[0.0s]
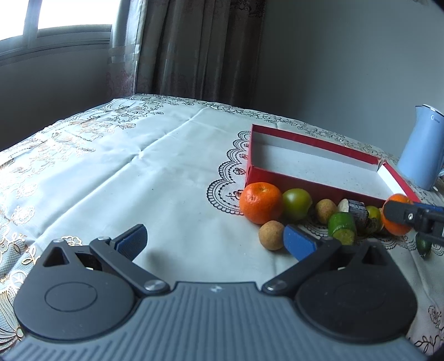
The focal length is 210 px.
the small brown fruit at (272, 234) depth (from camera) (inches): 6.5
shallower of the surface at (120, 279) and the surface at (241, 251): surface at (120, 279)
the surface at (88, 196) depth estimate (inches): 7.6
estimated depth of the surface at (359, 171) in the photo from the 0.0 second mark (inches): 13.9
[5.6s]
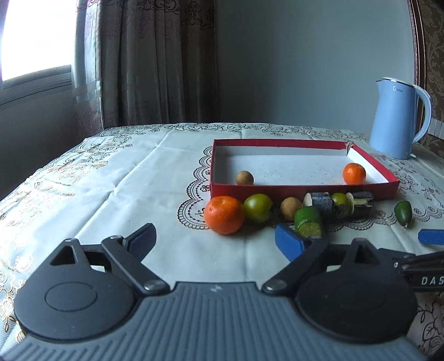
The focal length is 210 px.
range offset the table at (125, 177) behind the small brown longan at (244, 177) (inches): 1.9
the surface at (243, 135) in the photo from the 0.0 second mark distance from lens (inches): 16.5
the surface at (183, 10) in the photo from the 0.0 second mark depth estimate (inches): 24.0
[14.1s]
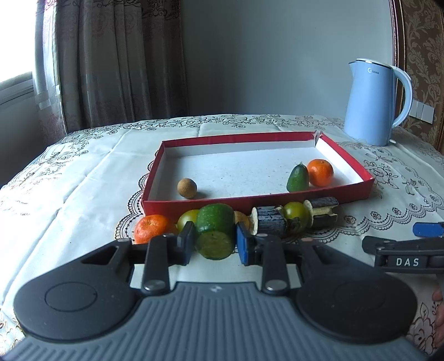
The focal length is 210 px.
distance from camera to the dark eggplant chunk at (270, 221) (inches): 7.7
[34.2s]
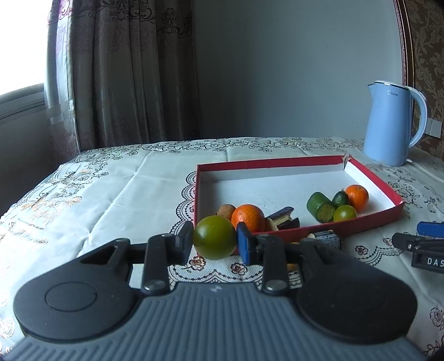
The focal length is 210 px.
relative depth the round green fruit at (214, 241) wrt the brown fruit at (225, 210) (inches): -5.1
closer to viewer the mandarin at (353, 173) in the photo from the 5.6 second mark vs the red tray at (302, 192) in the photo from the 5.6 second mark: red tray
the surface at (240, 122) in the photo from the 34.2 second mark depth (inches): 48.5
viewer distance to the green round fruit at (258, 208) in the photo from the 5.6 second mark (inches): 8.8
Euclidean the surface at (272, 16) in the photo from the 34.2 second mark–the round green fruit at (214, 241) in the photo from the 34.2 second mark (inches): 49.4
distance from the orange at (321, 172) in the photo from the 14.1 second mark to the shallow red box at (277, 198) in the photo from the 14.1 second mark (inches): 3.9
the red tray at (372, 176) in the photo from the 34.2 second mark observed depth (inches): 11.8
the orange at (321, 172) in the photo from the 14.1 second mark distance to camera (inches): 10.5
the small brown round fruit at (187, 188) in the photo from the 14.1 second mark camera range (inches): 10.2
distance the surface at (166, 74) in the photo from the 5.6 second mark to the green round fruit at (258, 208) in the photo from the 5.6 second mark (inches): 35.4
